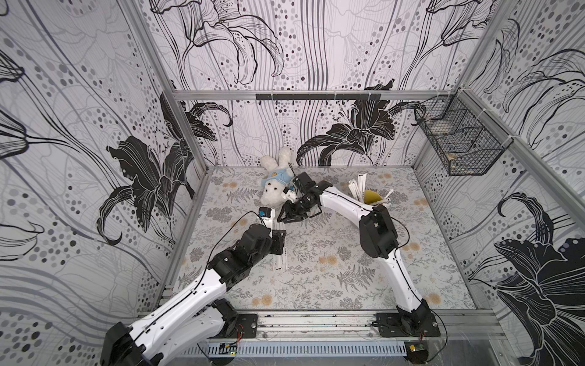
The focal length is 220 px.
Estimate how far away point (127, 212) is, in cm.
72.5
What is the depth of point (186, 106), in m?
0.990
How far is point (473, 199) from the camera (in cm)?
87.3
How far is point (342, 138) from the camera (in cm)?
114.2
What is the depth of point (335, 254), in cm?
91.9
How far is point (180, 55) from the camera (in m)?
0.832
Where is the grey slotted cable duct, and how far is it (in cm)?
(333, 349), 71.3 cm
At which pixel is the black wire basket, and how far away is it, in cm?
(463, 135), 91.0 cm
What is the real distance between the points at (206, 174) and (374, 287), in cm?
101.5
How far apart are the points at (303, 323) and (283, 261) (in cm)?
22.7
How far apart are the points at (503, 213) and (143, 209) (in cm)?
124.2
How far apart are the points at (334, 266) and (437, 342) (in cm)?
39.6
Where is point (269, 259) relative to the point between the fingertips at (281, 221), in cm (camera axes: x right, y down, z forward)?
-4.8, 15.2, -2.4
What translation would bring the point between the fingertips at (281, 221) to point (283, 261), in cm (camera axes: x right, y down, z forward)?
1.0, 15.6, -3.6
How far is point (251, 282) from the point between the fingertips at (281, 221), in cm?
26.2
